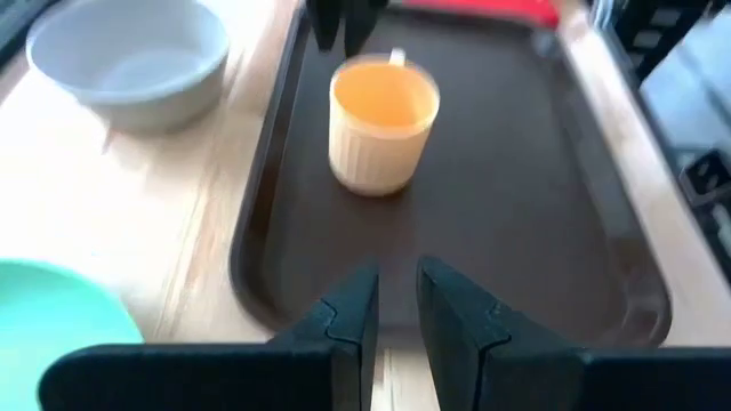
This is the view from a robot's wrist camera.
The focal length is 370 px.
<question>If the white bowl at (x=133, y=53) is the target, which direction of camera turn would worsen the aim, left or right?</question>
<answer>right</answer>
<question>If only the left half of the picture were kept, would the white bowl at (x=133, y=53) be cropped out?</question>
<answer>no</answer>
